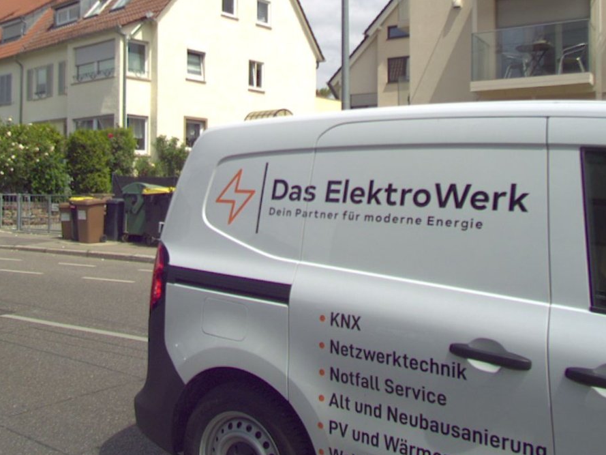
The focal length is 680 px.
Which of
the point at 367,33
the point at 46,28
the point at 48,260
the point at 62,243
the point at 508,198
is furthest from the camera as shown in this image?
the point at 367,33

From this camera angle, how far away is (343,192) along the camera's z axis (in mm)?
2641

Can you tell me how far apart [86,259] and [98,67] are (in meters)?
14.0

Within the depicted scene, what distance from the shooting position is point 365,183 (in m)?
2.65

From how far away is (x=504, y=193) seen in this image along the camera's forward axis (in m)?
2.34

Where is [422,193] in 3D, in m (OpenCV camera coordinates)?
(0.42, -0.12, 2.47)

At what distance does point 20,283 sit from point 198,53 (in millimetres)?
19209

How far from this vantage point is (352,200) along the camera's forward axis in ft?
8.64

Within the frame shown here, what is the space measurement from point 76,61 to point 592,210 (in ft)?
90.0

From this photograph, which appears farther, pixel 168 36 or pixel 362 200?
pixel 168 36

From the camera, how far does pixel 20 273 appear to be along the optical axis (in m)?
11.4

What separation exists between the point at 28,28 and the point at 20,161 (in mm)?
16223

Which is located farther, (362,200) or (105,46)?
(105,46)

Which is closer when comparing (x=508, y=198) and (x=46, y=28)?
(x=508, y=198)

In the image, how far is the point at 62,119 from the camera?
96.6 feet

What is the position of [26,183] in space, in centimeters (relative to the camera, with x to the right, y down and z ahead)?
(-896, -136, 2109)

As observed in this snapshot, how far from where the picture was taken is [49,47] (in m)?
29.6

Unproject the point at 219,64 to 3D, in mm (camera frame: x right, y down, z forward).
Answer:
(-3614, -6826, 28696)

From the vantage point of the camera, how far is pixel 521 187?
2345 mm

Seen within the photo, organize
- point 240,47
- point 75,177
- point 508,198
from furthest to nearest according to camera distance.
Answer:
point 240,47 > point 75,177 > point 508,198

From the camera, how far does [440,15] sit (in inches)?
673

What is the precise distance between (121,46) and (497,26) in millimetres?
14384

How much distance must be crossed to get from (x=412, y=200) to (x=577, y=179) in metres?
0.53
